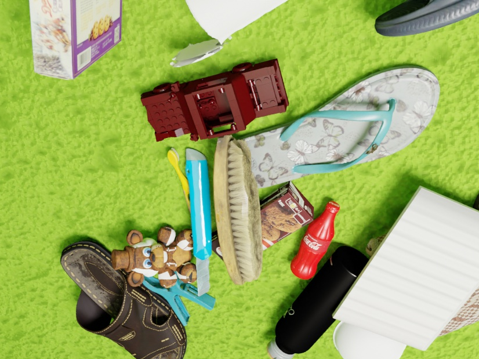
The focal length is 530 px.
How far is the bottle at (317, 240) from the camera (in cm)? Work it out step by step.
Edges: (334, 201), (298, 277)
True size across the view ~ 11.2 cm
Apparent size = sqrt((334 - 298)**2 + (277 - 201)**2) = 84 px
Distance = focal length * true size / apparent size = 530 * 11.2 / 84 = 70.7 cm
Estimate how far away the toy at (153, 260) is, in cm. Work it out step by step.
Edges: (112, 264), (195, 264)
True size across the view ~ 11.5 cm
Apparent size = 195 - 112 = 83 px
Distance = focal length * true size / apparent size = 530 * 11.5 / 83 = 73.4 cm
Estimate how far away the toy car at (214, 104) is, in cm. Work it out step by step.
Edges: (148, 121), (284, 86)
True size across the view ~ 16.3 cm
Apparent size = sqrt((284 - 148)**2 + (121 - 86)**2) = 140 px
Distance = focal length * true size / apparent size = 530 * 16.3 / 140 = 61.7 cm
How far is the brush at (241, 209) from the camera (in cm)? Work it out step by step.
Edges: (229, 135), (245, 282)
True size across the view ~ 18.3 cm
Apparent size = sqrt((245 - 229)**2 + (282 - 135)**2) = 148 px
Distance = focal length * true size / apparent size = 530 * 18.3 / 148 = 65.5 cm
